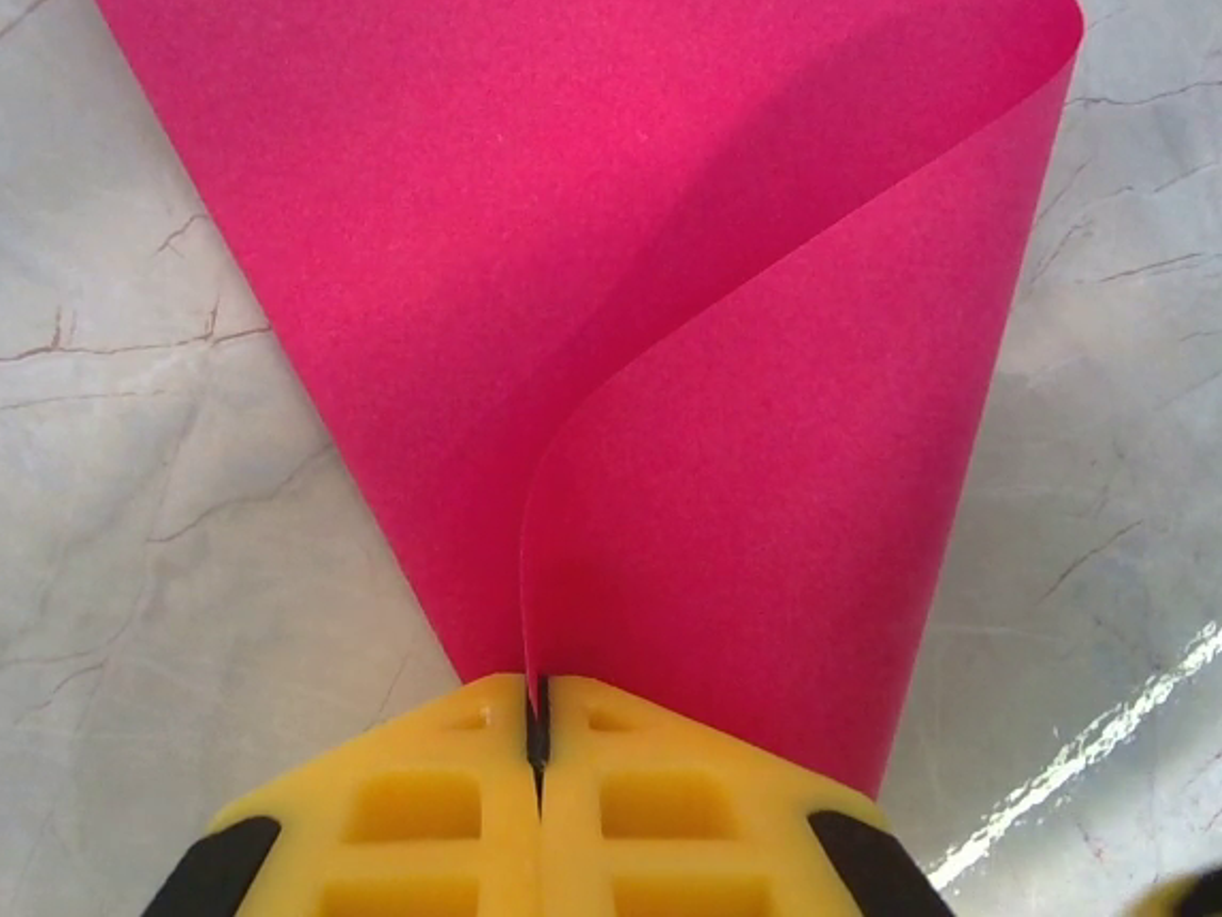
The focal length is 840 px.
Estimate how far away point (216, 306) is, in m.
0.09
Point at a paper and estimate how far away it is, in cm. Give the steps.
Pixel: (619, 203)
Endpoints: (174, 143), (992, 360)
Apparent span = sqrt((992 - 174)^2 + (360 - 143)^2) = 846 px
Real span: about 9.9 cm
Depth = focal length * real span / apparent span = 840 * 9.9 / 846 = 9.8 cm
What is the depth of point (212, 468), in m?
0.09
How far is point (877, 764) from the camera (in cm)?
10.5
